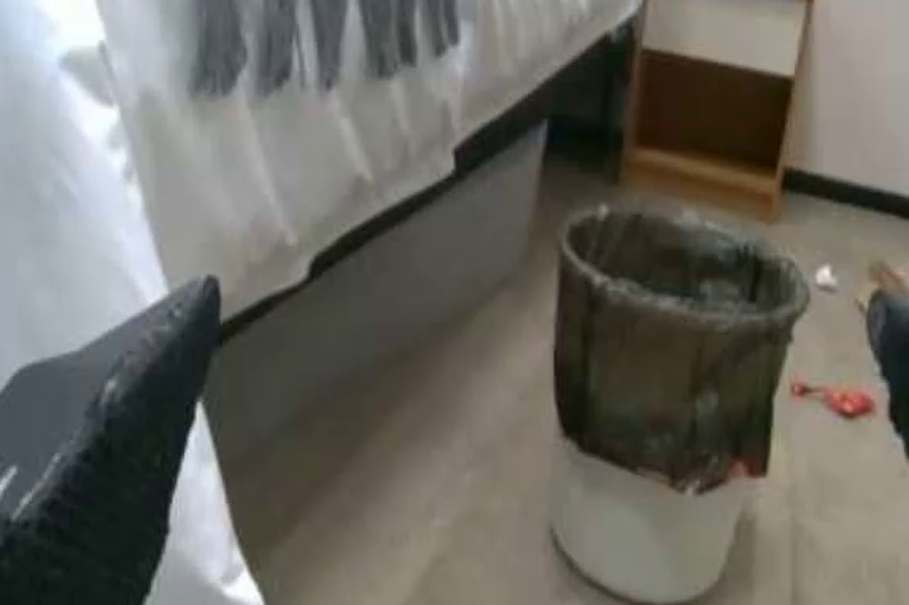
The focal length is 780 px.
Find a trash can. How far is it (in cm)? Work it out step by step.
Pixel: (682, 435)
Edge pixels: (557, 400), (771, 415)
Size in pixels = √((771 - 557)² + (415 - 400)²) = 215 px
Physical size ≈ 20.1 cm
Depth = focal length × physical size / size in pixels = 780 × 20.1 / 215 = 72.9 cm
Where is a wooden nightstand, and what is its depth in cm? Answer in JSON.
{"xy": [723, 30], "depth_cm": 178.7}
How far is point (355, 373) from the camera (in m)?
1.075
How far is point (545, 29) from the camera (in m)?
1.257
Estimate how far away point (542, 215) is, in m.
1.696
